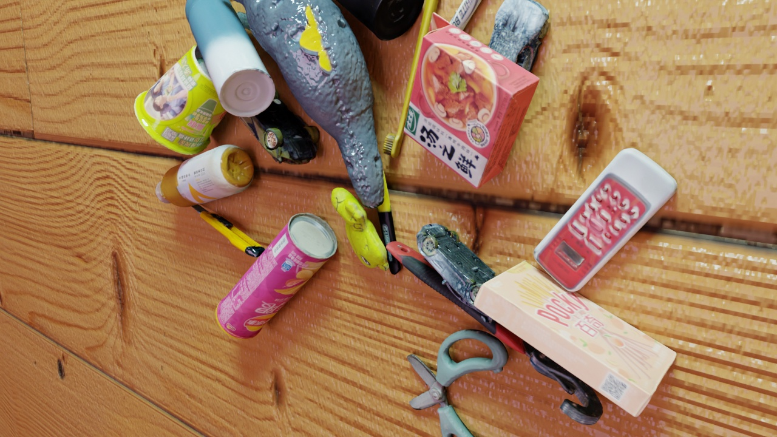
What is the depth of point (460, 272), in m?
0.546
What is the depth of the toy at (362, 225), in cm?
63.9
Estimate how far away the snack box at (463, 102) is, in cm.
52.3
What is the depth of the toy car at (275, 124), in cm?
69.7
